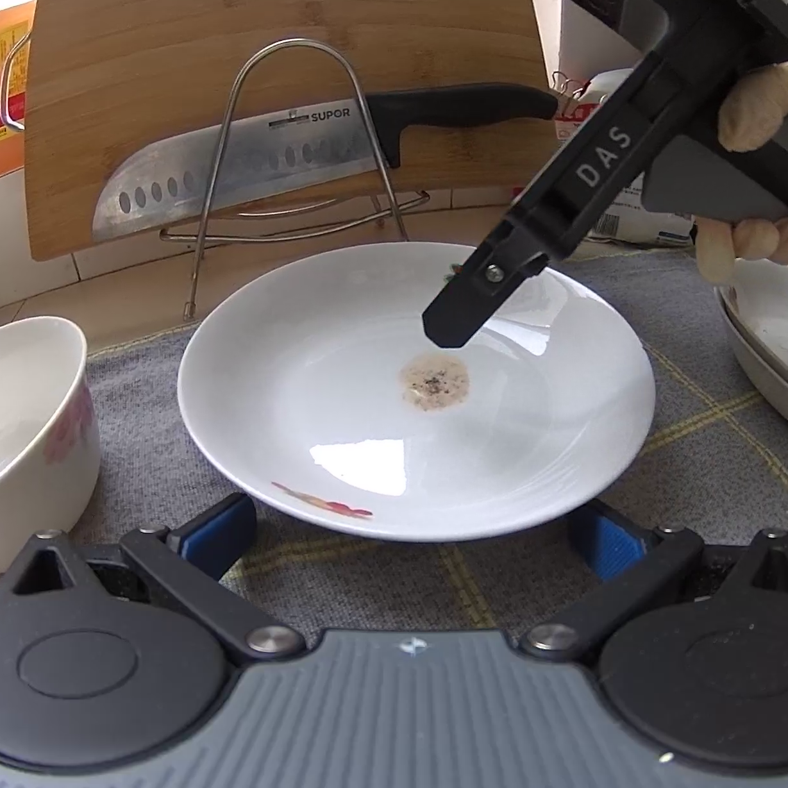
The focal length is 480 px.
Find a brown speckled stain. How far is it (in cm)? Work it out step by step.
Pixel: (433, 382)
Edges: (403, 388), (467, 373)
Size in the image = √((467 - 403)² + (388 - 373)²) = 66 px
Real size ≈ 2.9 cm
Depth = focal length · real size / size in the image = 480 · 2.9 / 66 = 21.1 cm
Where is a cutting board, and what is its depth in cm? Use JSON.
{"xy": [290, 56], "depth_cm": 23.0}
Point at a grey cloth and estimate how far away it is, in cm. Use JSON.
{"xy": [353, 588], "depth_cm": 13.3}
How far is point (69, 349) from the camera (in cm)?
14.7
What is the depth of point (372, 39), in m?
0.24
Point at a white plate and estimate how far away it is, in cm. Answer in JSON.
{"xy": [546, 417], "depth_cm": 18.1}
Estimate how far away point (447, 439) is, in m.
0.18
